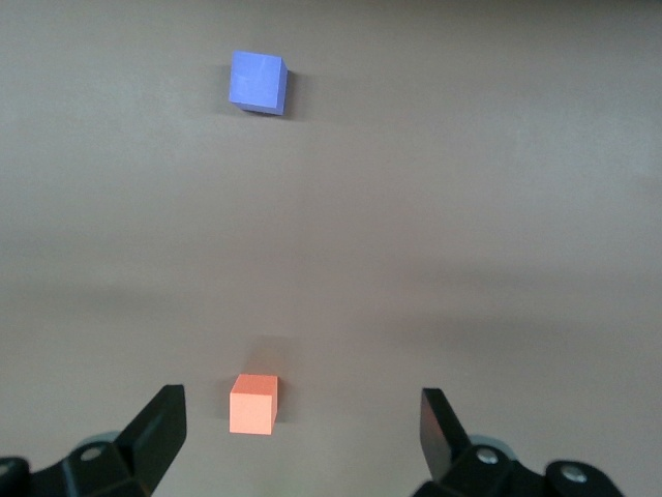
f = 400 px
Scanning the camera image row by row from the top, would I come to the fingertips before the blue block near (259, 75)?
No.
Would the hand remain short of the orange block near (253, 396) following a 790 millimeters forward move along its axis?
no
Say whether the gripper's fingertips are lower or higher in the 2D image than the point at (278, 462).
In the 2D image, the gripper's fingertips appear higher than the point at (278, 462).
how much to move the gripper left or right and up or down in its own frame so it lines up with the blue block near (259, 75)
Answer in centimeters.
In the end effector's frame, pointing the fingers straight at the blue block near (259, 75) calls for a shift of 7.7 centimeters left and 23.4 centimeters up.
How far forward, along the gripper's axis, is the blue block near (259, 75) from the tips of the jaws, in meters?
Still 0.353 meters.
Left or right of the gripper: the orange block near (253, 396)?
From what I can see, left.
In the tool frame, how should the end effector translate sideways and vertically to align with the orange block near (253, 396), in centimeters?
The gripper should go 10.0 centimeters left and 19.6 centimeters down.
